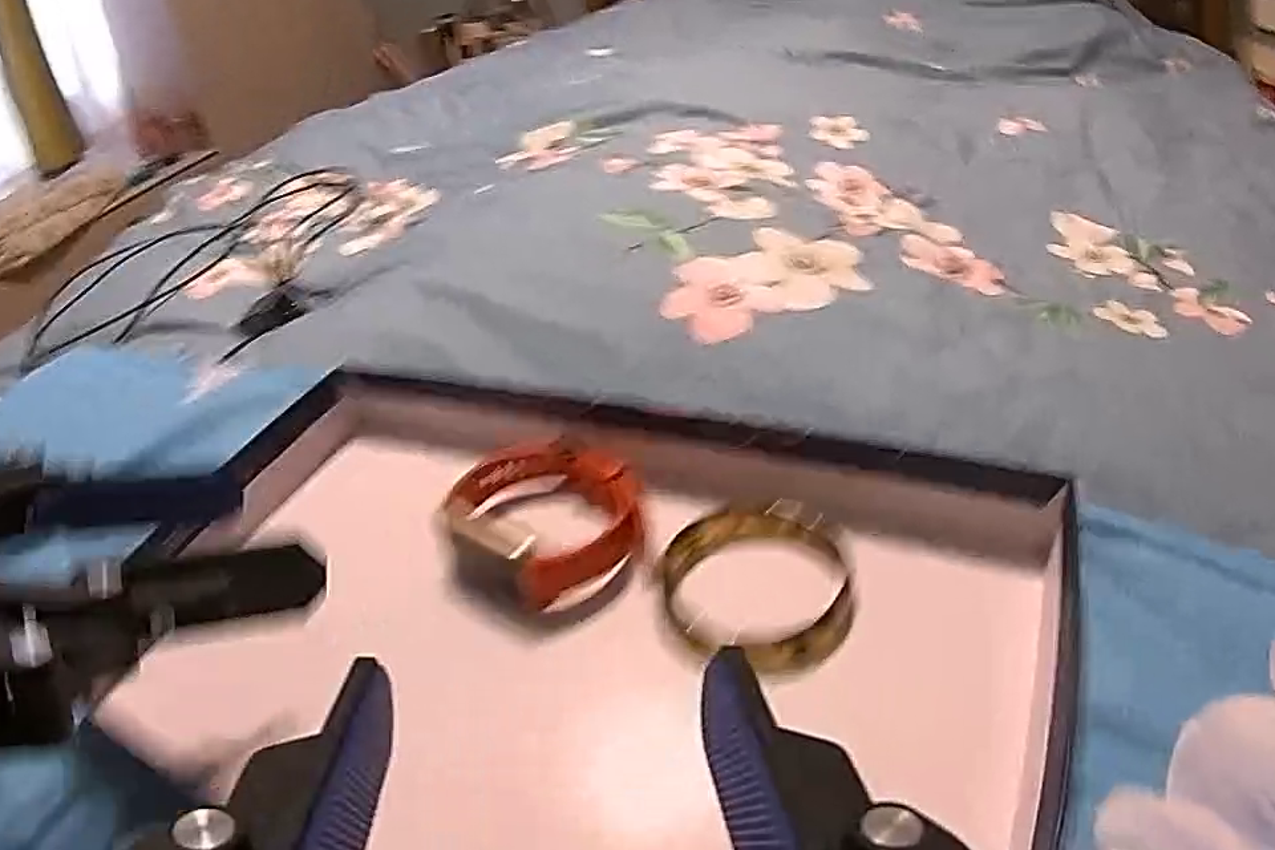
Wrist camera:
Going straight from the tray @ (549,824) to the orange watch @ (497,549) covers 8.8cm.
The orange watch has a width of 6.7cm.
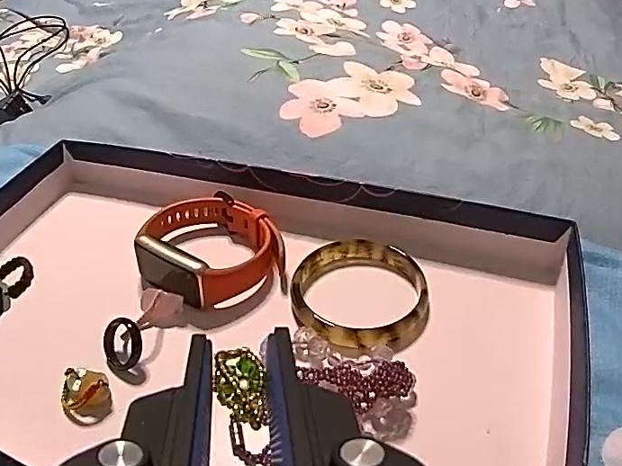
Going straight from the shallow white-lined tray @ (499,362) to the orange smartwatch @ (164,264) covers 15.3cm.
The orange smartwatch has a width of 6.9cm.
